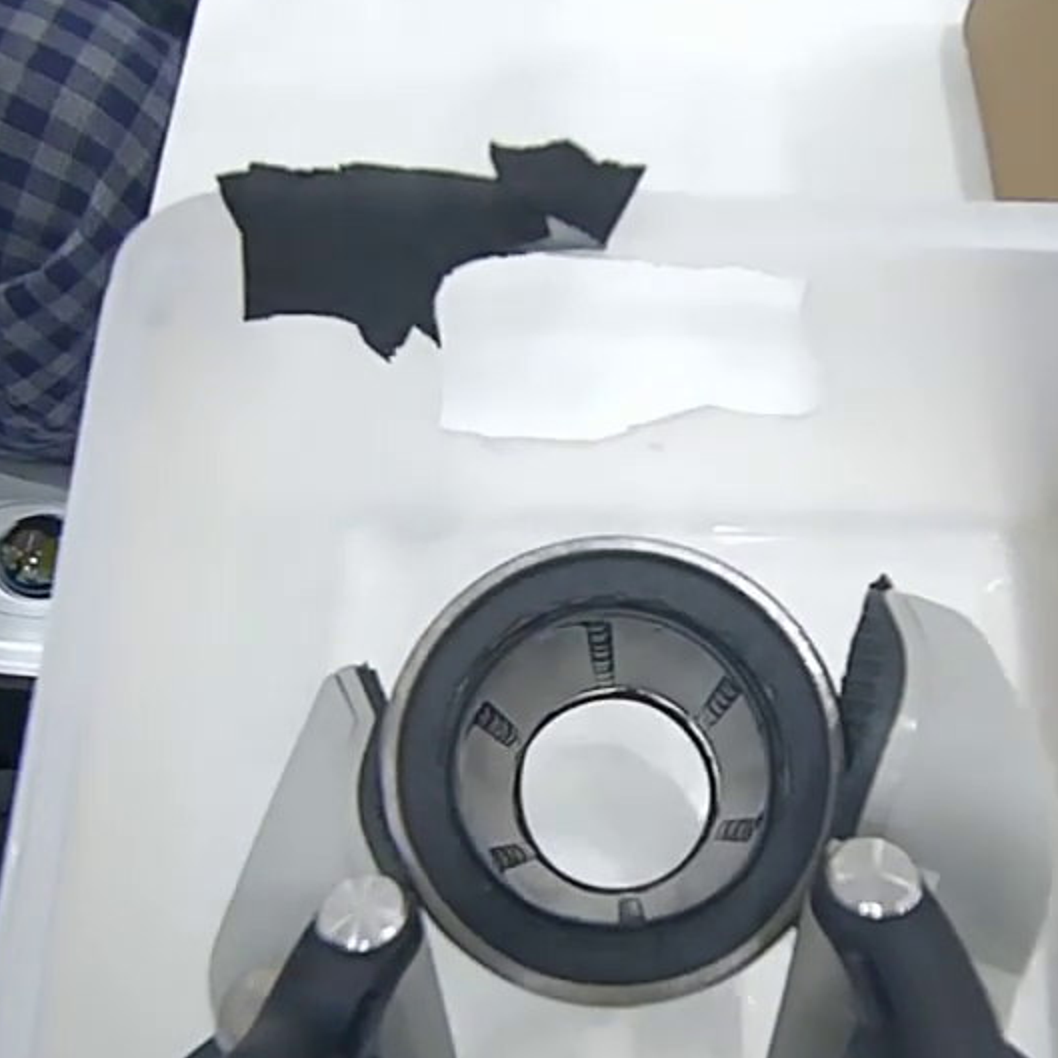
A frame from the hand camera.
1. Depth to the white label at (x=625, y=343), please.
Roughly 17.8 cm from the viewpoint.
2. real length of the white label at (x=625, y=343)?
Around 6.9 cm long.
